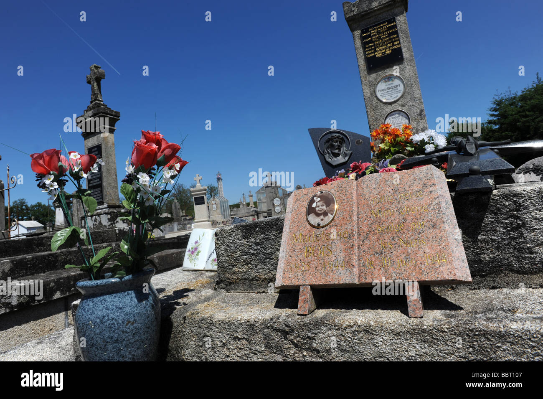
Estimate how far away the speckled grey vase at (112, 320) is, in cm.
55.0
